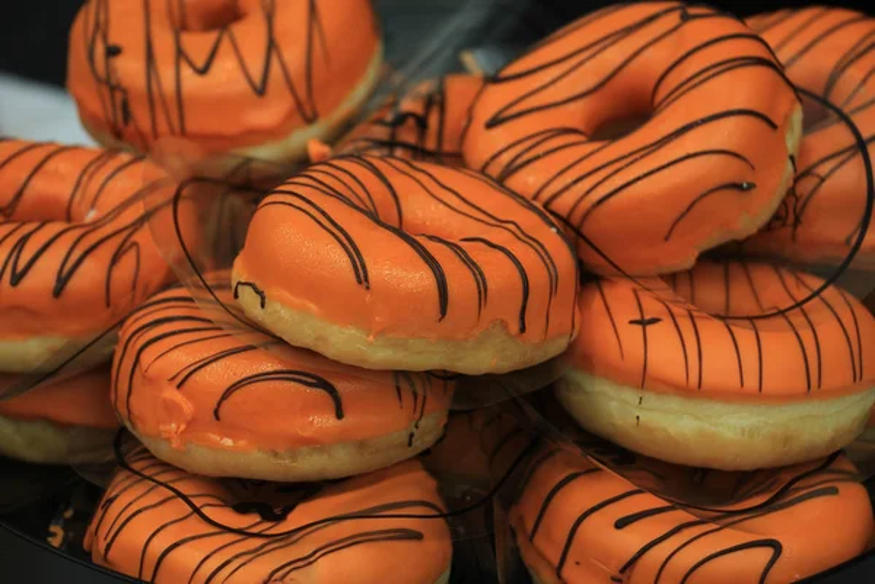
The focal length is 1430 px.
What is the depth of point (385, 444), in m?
0.390
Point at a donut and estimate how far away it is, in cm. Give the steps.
Location: (409, 267)
Edges: (245, 244), (575, 291)
Size in the image = √((575 − 245)² + (291 − 244)²) = 333 px
True size ≈ 8.8 cm
Distance = focal length × true size ÷ size in the image = 1430 × 8.8 ÷ 333 = 37.8 cm
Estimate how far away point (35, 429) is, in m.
0.438
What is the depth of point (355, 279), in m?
0.368
